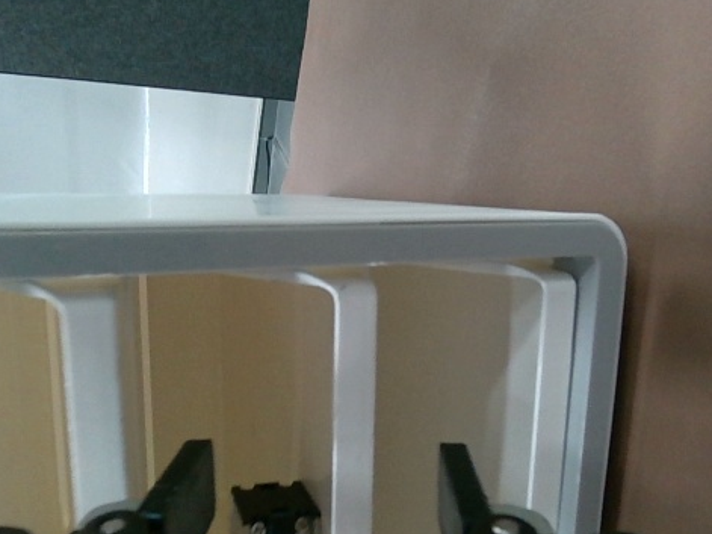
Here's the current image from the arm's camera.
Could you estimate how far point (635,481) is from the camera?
18.9 cm.
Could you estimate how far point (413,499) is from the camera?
22.0 cm.
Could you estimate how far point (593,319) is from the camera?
18.3 cm.
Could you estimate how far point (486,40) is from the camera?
27.3 cm.
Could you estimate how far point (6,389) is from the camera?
22.8 cm.
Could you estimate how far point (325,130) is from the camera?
50.3 cm.
